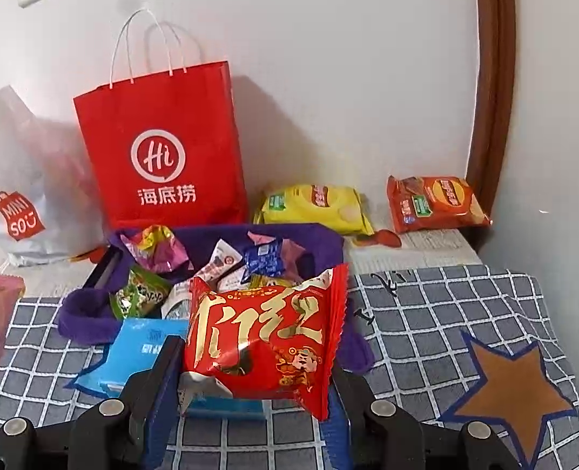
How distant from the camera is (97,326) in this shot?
32.9 centimetres

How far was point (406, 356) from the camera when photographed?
1.084 feet

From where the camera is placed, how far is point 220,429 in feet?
0.87

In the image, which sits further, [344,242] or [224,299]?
[344,242]

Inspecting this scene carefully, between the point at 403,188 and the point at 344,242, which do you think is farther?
the point at 403,188

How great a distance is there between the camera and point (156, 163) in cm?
45.3

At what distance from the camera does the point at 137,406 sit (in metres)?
0.07

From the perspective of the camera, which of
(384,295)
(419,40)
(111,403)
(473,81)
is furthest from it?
(473,81)

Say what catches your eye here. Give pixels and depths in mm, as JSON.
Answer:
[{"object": "blue packet", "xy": [133, 352], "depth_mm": 273}, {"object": "red paper bag", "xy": [166, 147], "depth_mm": 440}, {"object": "yellow chip bag", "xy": [317, 206], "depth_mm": 535}, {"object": "white plastic Miniso bag", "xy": [20, 195], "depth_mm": 399}, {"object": "purple cloth", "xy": [85, 319], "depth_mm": 329}, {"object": "red snack packet", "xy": [268, 335], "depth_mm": 95}]

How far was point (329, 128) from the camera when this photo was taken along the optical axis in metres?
0.56

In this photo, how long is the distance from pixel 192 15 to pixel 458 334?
22.99 inches

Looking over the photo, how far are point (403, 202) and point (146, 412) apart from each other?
0.55 metres

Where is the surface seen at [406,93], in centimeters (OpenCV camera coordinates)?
(21.3, -25.1, 52.8)

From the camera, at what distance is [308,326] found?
0.323 feet

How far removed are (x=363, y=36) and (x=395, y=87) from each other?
10.5 centimetres

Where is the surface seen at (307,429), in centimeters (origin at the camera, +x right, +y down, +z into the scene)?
(2.1, 17.7, 26.7)

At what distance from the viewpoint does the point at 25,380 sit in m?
0.28

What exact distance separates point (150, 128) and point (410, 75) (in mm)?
435
